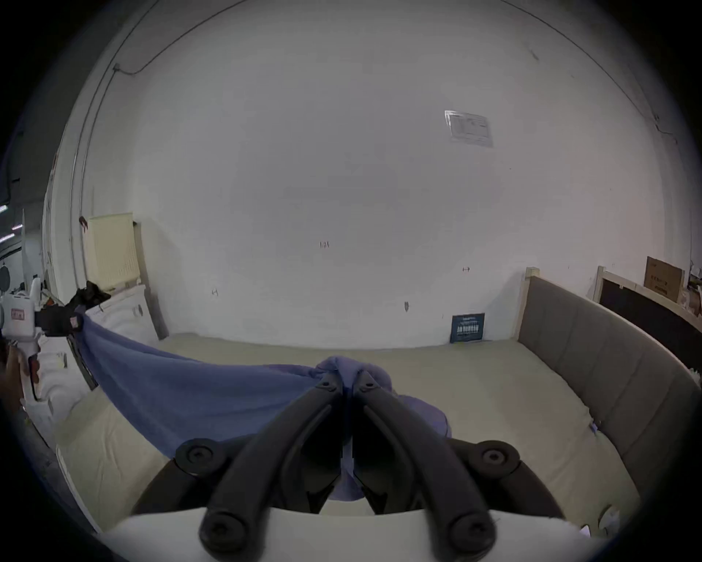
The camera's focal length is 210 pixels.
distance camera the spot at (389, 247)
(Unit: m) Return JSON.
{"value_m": 0.83}
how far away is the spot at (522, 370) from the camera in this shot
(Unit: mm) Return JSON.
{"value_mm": 558}
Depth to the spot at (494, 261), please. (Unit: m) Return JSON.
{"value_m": 0.79}
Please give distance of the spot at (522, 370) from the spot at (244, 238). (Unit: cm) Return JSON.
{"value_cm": 129}
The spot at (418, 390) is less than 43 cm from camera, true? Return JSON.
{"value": false}
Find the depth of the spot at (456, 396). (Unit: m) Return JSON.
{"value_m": 0.55}
